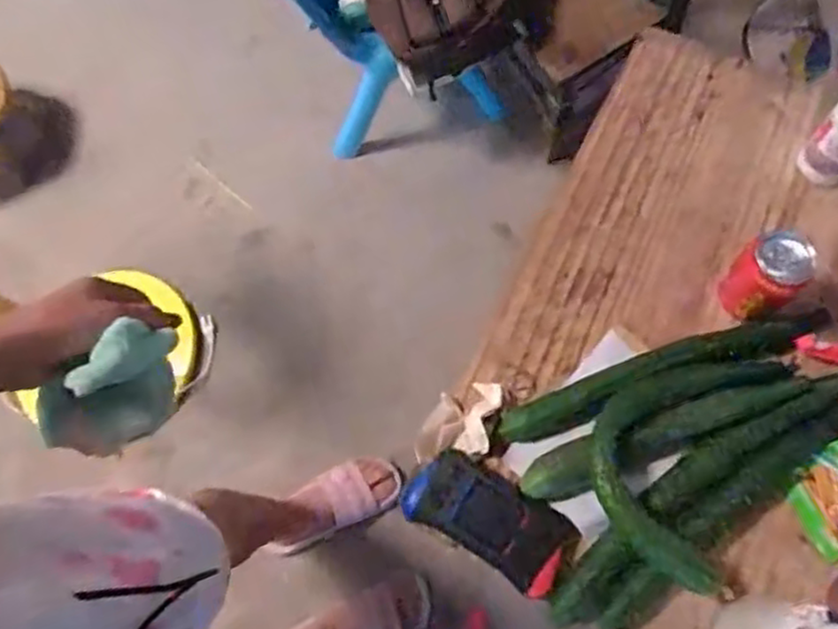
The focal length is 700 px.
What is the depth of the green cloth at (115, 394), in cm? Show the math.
Edge pixels: (48, 445), (175, 332)
Real size ≈ 11.4 cm
Size in pixels = √((175 − 48)² + (445 − 332)²) = 170 px
Depth = focal length × real size / size in pixels = 700 × 11.4 / 170 = 46.9 cm
